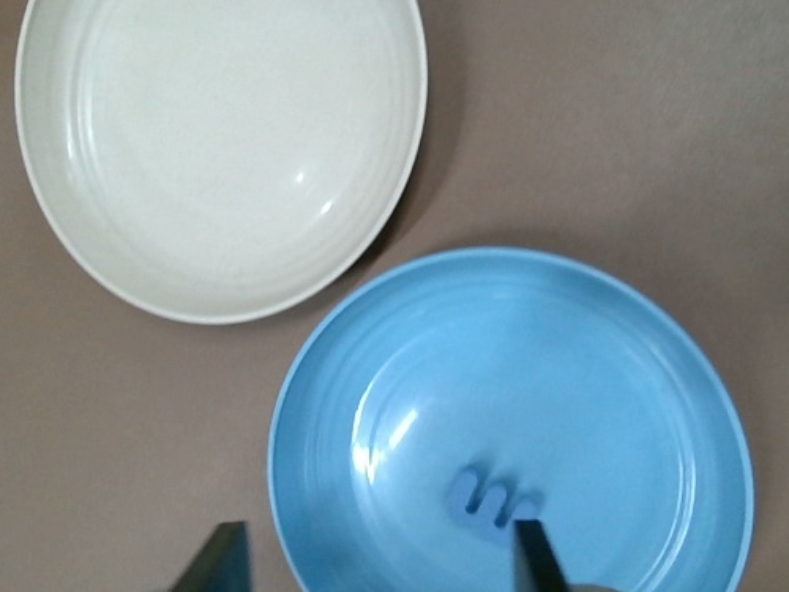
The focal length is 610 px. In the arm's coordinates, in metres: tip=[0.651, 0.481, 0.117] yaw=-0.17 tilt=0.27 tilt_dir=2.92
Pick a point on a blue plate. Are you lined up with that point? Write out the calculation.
Blue plate: at (486, 387)
Where the gripper would land: (464, 424)
Gap right in the image ≈ 0.010 m
Gap up in the image ≈ 0.018 m
Image right, in the arm's axes = (cos(yaw), sin(yaw)) = (cos(-0.17), sin(-0.17)) = (0.986, -0.169)
Image up, in the arm's axes = (-sin(yaw), cos(yaw)) = (0.169, 0.986)
Move = gap right × image right + gap up × image up = 0.010 × (0.986, -0.169) + 0.018 × (0.169, 0.986) = (0.013, 0.016) m
Target = tip + move = (0.651, 0.481) + (0.013, 0.016) = (0.664, 0.497) m
Distance to move = √(0.013² + 0.016²) = 0.021 m
Lined up (within 0.02 m)? 0.021 ≥ 0.02, so no
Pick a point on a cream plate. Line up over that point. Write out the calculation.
Cream plate: at (220, 90)
Where the gripper would land: (464, 424)
Gap right in the image ≈ -0.117 m
Gap up in the image ≈ 0.155 m
Image right, in the arm's axes = (cos(yaw), sin(yaw)) = (cos(-0.17), sin(-0.17)) = (0.986, -0.169)
Image up, in the arm's axes = (-sin(yaw), cos(yaw)) = (0.169, 0.986)
Move = gap right × image right + gap up × image up = -0.117 × (0.986, -0.169) + 0.155 × (0.169, 0.986) = (-0.089, 0.173) m
Target = tip + move = (0.651, 0.481) + (-0.089, 0.173) = (0.562, 0.654) m
Distance to move = √((-0.089)² + 0.173²) = 0.195 m
Already lined up (within 0.02 m)? 0.195 ≥ 0.02, so no
